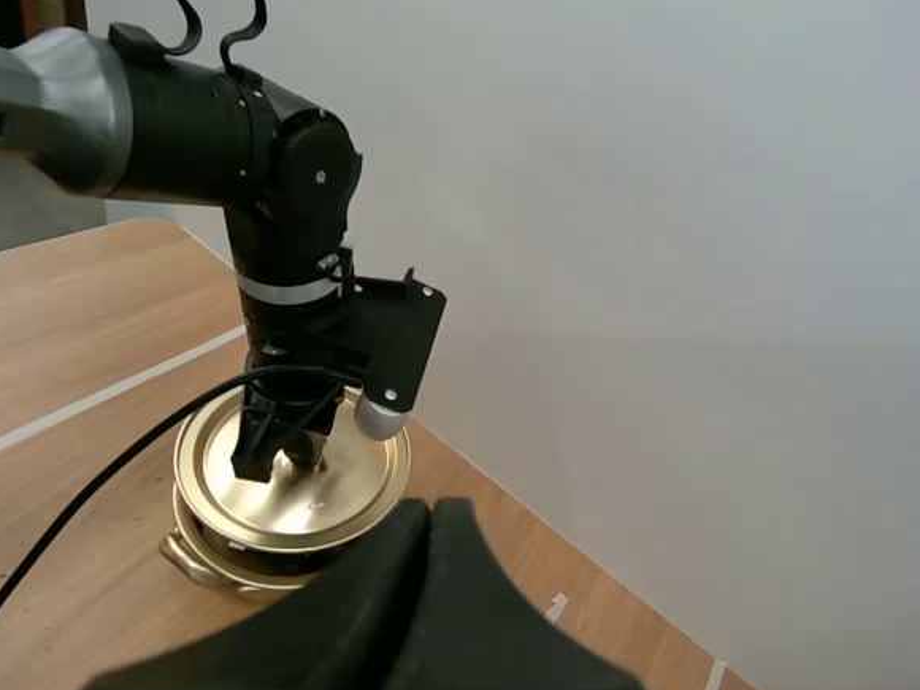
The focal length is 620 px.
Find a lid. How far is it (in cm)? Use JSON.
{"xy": [308, 509], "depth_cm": 44.9}
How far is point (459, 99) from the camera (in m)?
0.491
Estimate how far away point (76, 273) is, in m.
0.656
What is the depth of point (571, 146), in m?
0.458
